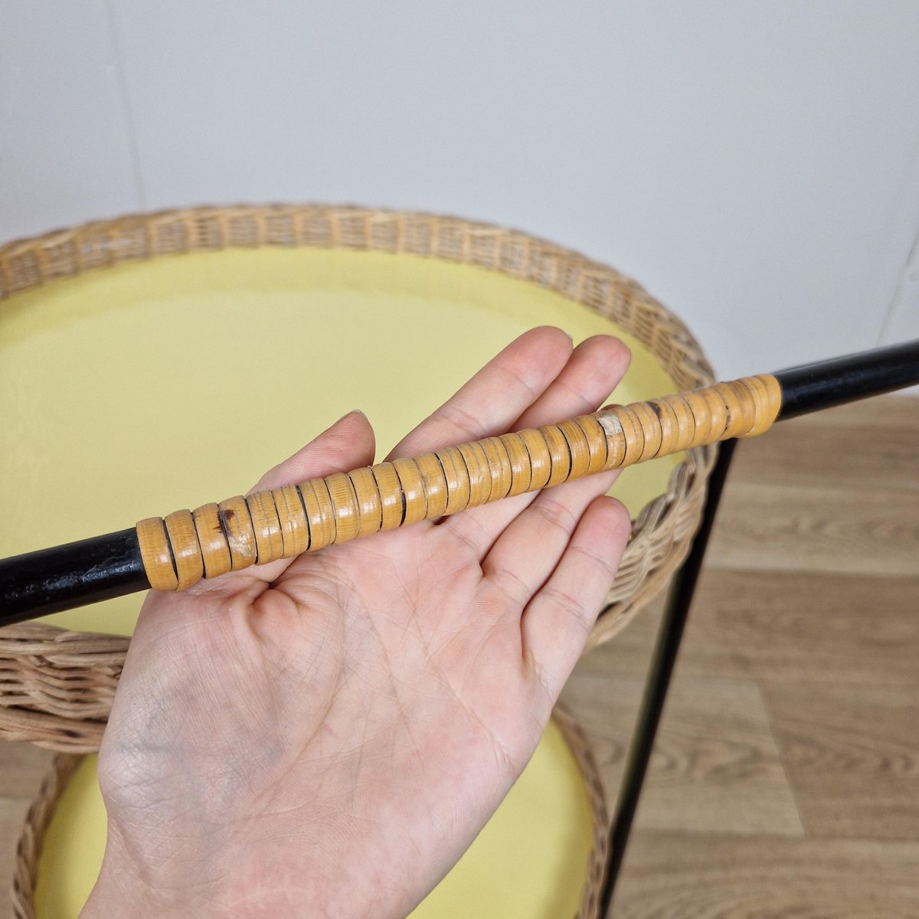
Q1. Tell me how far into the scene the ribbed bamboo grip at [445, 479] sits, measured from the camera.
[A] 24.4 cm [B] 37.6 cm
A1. [B] 37.6 cm

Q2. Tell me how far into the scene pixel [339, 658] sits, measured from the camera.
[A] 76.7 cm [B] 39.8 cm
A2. [B] 39.8 cm

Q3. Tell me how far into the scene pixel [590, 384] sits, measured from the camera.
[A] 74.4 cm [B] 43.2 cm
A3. [B] 43.2 cm

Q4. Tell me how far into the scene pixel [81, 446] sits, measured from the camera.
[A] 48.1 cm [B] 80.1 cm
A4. [A] 48.1 cm

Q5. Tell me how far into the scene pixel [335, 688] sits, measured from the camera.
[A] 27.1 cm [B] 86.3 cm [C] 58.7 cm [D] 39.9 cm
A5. [D] 39.9 cm

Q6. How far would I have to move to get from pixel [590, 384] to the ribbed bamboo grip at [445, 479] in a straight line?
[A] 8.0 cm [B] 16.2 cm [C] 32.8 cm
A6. [A] 8.0 cm

